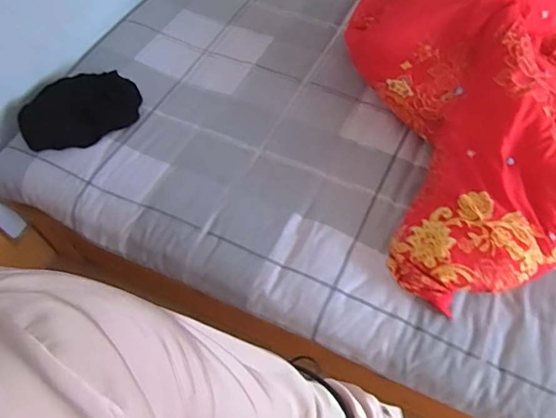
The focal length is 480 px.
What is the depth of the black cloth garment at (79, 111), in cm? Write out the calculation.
Opposite edges: (23, 138), (134, 83)
Real size ≈ 32.2 cm
Size in pixels = √((134 − 23)² + (138 − 83)²) = 124 px
Depth = focal length × real size / size in pixels = 480 × 32.2 / 124 = 124.6 cm
